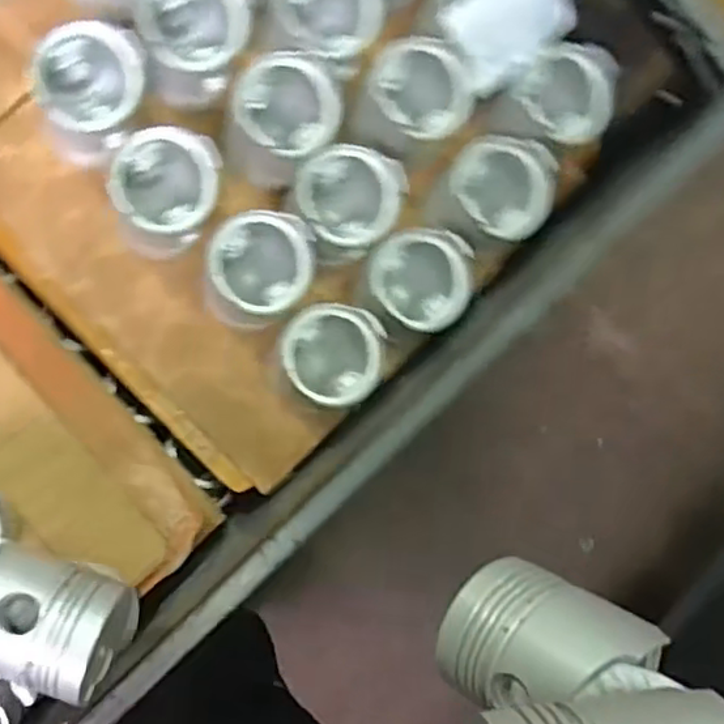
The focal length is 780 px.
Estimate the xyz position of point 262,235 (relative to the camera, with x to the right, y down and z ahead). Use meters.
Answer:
(-0.091, -0.102, 0.700)

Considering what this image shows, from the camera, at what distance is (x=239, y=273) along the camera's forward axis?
0.706 meters

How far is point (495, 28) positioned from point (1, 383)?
1.718 ft

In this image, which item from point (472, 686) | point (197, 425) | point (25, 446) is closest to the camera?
point (472, 686)

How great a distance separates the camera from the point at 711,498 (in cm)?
134.9

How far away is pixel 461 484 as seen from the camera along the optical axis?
1307 millimetres

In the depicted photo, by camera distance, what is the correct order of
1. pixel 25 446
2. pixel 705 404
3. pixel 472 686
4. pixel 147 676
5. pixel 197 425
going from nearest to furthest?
pixel 472 686
pixel 147 676
pixel 25 446
pixel 197 425
pixel 705 404

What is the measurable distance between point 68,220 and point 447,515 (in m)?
0.806

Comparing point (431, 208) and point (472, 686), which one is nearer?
point (472, 686)

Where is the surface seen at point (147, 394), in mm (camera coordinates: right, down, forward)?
(-203, 33, 715)

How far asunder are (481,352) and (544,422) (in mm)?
769

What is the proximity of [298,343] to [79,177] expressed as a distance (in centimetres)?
25.9

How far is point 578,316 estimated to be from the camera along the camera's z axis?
138.8 centimetres

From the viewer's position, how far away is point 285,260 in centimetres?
71.3

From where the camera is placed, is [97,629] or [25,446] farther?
[25,446]

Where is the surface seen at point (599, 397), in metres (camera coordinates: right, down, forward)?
(0.390, 0.076, 1.383)

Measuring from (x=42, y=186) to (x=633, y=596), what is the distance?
115.0cm

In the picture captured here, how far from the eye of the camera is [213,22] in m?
0.700

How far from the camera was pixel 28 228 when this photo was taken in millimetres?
703

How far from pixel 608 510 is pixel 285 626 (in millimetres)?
596

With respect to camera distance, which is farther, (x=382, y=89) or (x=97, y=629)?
(x=382, y=89)

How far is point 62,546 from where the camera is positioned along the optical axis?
64.8 cm

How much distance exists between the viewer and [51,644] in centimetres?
43.4
